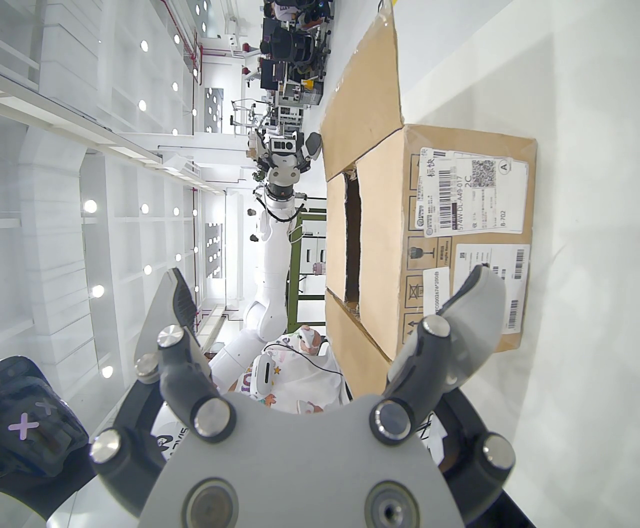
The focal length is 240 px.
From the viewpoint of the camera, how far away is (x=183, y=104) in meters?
6.384

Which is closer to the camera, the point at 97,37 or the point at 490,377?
the point at 490,377

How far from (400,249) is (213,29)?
8.690 metres

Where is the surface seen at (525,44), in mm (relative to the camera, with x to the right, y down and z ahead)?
(236, -233, 227)

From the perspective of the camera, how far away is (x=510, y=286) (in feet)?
0.822

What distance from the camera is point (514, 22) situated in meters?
0.233

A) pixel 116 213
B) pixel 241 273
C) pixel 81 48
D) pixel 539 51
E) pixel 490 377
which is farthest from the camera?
pixel 241 273

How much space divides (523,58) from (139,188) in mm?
7155

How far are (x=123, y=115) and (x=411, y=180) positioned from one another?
6.750m

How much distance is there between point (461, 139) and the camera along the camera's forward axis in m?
0.213

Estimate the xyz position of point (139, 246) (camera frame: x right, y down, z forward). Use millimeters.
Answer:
(-4140, -212, 5607)

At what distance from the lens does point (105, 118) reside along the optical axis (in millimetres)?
4320

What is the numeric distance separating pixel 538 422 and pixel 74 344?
6080 mm

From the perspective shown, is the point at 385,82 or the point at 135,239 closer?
the point at 385,82

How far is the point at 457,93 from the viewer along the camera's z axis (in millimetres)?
337

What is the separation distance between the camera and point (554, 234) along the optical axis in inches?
8.64

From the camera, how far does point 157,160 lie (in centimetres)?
552.9

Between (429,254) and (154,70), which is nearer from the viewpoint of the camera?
(429,254)

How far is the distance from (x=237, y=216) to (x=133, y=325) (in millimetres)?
3912

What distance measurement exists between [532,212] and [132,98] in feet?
23.074

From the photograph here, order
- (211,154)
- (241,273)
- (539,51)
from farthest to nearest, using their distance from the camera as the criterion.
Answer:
(241,273) → (211,154) → (539,51)

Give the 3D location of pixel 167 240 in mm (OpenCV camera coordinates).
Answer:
(-4056, -427, 6585)

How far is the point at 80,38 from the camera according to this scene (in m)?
3.415
